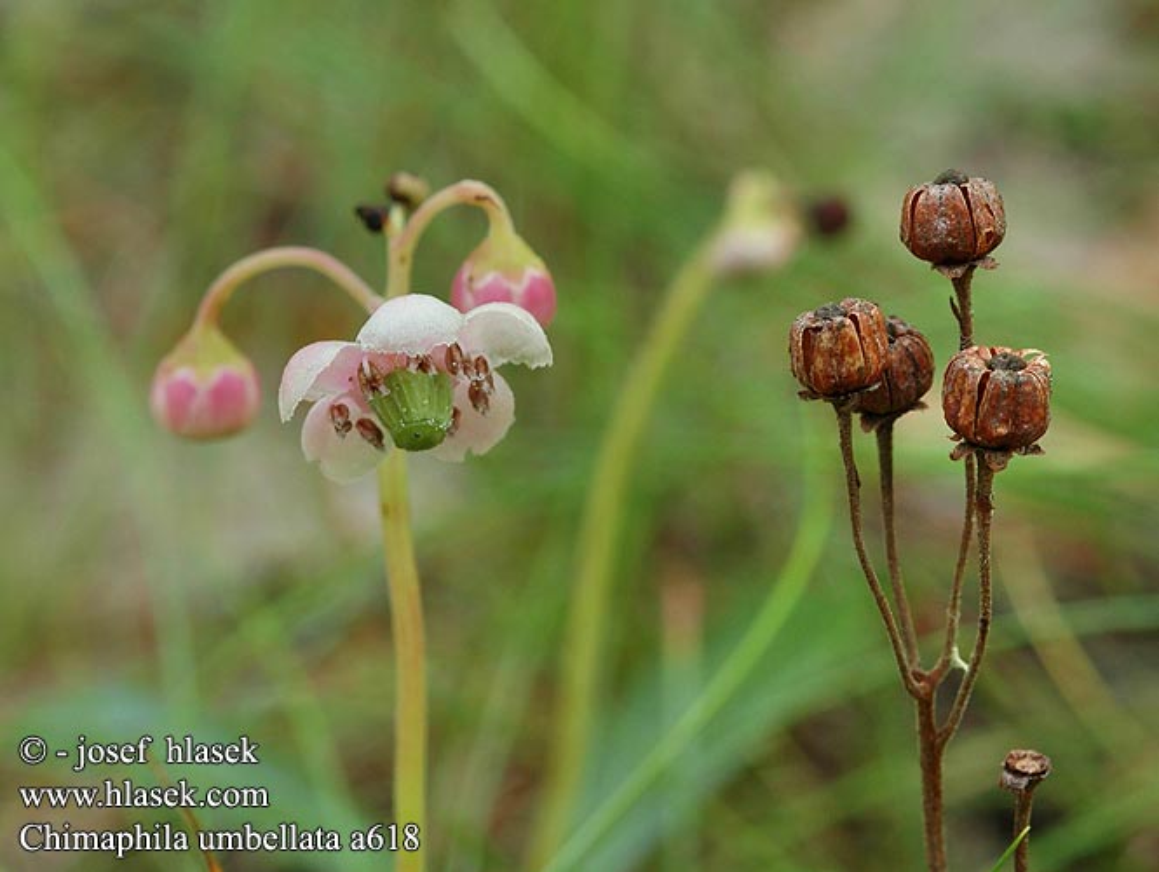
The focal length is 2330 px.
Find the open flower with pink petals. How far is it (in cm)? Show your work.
Position in the image: (410, 384)
Edges: (284, 419), (546, 339)
Size in the image = √((546 - 284)² + (419 - 339)²) = 274 px
Physical size ≈ 1.6 cm
Depth = focal length · physical size / size in the image = 2330 · 1.6 / 274 = 13.6 cm
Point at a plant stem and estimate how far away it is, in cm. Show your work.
Position in the image: (861, 553)
Edges: (833, 403), (914, 696)
Size in the image = √((914 - 833)² + (696 - 403)²) = 304 px
Physical size ≈ 1.6 cm
Depth = focal length · physical size / size in the image = 2330 · 1.6 / 304 = 12.3 cm
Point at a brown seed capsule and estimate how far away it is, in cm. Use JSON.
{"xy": [997, 396], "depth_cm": 11.5}
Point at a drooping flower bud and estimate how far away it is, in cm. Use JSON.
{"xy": [204, 388], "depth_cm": 15.5}
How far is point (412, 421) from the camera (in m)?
0.13
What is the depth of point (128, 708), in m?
0.20
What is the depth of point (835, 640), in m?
0.20
